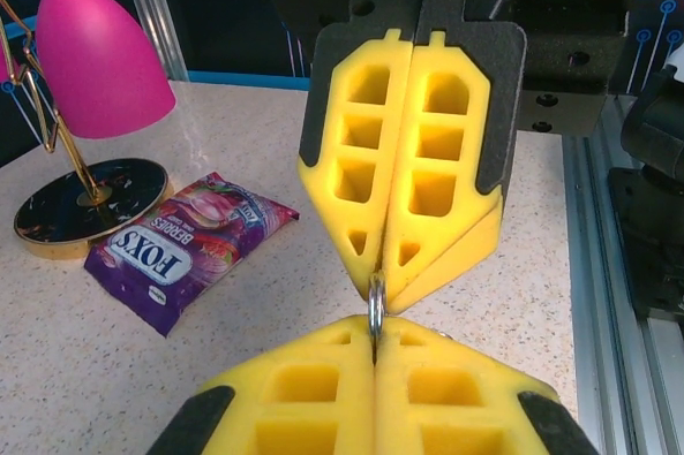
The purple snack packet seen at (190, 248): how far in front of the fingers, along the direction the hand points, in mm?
254 mm forward.
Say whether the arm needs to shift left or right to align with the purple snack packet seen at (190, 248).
From what I can see, left.
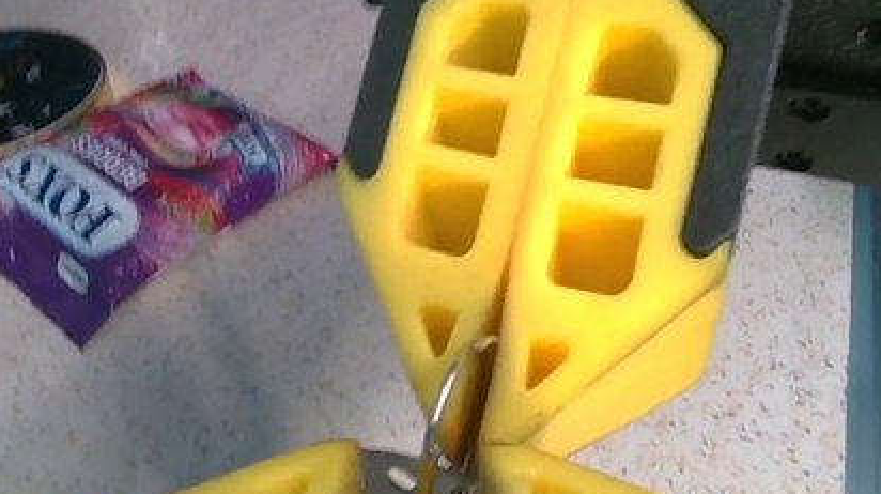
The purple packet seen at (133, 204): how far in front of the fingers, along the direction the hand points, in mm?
277 mm forward.
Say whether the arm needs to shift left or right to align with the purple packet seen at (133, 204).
From what I can see, left.
